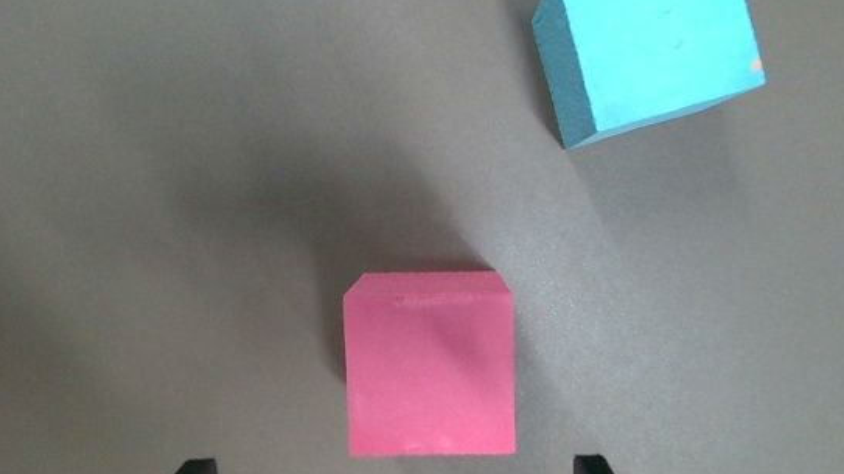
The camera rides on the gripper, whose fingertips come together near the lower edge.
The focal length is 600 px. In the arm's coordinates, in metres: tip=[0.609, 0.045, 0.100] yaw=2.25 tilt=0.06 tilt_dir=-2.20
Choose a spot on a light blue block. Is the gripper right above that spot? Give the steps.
Light blue block: at (642, 25)
Spot straight below the gripper: (407, 407)
Error right in the image ~ 0.082 m
Error up in the image ~ 0.132 m
Image right, in the arm's axes = (cos(yaw), sin(yaw)) = (cos(2.25), sin(2.25)) = (-0.628, 0.778)
Image up, in the arm's axes = (-sin(yaw), cos(yaw)) = (-0.778, -0.628)
Move = error right * image right + error up * image up = 0.082 * (-0.628, 0.778) + 0.132 * (-0.778, -0.628) = (-0.154, -0.019) m
Goal = tip + move = (0.609, 0.045) + (-0.154, -0.019) = (0.455, 0.026) m
Distance to move = sqrt((-0.154)**2 + (-0.019)**2) = 0.155 m
Lined up (within 0.02 m)? 0.155 >= 0.02, so no
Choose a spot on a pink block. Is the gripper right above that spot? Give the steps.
Pink block: at (428, 336)
Spot straight below the gripper: (407, 407)
Error right in the image ~ 0.008 m
Error up in the image ~ 0.026 m
Image right, in the arm's axes = (cos(yaw), sin(yaw)) = (cos(2.25), sin(2.25)) = (-0.628, 0.778)
Image up, in the arm's axes = (-sin(yaw), cos(yaw)) = (-0.778, -0.628)
Move = error right * image right + error up * image up = 0.008 * (-0.628, 0.778) + 0.026 * (-0.778, -0.628) = (-0.025, -0.010) m
Goal = tip + move = (0.609, 0.045) + (-0.025, -0.010) = (0.584, 0.035) m
Distance to move = sqrt((-0.025)**2 + (-0.010)**2) = 0.027 m
Lined up (within 0.02 m)? 0.027 >= 0.02, so no
